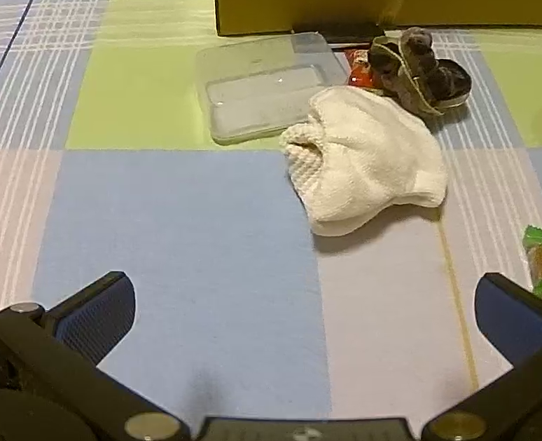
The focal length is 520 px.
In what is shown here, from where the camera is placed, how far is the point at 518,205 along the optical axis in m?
0.288

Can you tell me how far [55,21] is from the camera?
14.36 inches

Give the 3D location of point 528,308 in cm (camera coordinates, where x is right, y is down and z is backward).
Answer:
(5.7, 2.1, -10.6)

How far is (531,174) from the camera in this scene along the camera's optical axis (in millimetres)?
301

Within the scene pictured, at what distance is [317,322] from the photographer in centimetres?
25.0

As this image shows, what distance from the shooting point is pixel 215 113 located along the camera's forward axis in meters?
0.315

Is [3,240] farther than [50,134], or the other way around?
[50,134]

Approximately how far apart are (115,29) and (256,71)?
0.385ft

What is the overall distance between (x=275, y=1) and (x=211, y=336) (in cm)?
22.4

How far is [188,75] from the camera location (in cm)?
33.6

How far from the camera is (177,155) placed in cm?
30.1

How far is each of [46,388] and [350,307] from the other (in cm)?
19.5

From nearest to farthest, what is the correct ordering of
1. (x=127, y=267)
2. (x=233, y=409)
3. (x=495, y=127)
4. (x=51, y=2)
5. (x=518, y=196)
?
1. (x=233, y=409)
2. (x=127, y=267)
3. (x=518, y=196)
4. (x=495, y=127)
5. (x=51, y=2)

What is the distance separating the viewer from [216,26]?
350mm

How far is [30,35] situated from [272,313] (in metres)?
0.281

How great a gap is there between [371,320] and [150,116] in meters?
0.180

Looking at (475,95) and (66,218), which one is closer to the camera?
(66,218)

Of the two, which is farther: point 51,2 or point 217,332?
point 51,2

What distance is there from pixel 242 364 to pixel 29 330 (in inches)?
6.25

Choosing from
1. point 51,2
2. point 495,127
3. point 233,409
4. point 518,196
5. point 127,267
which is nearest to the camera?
point 233,409

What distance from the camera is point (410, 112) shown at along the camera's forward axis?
0.298 meters

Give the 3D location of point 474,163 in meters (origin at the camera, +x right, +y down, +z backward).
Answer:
(0.125, -0.033, -0.304)

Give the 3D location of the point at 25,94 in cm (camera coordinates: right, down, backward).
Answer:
(-17.0, -8.1, -32.3)
